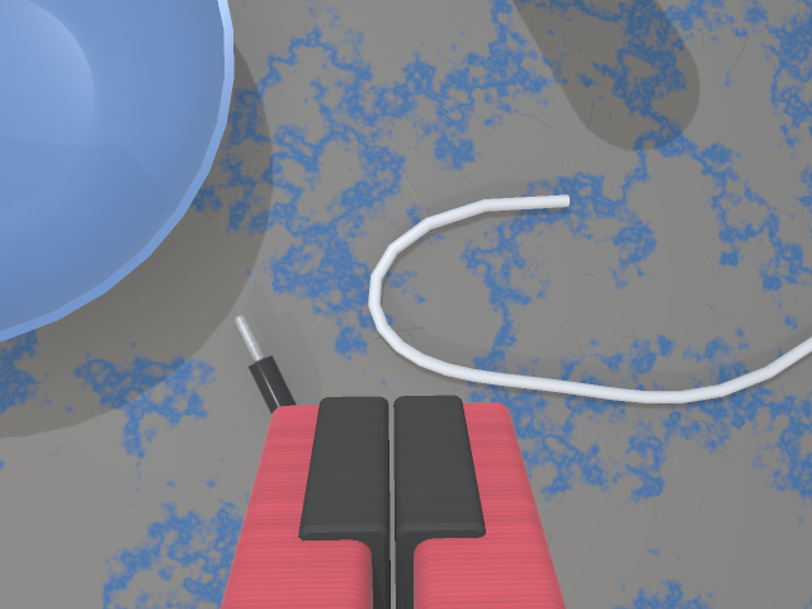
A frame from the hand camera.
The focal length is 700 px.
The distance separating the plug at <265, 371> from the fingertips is sixteen centimetres.
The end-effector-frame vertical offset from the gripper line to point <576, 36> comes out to four centimetres up.
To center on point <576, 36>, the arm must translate right.
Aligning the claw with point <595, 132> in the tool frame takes eight centimetres right and one centimetre up.
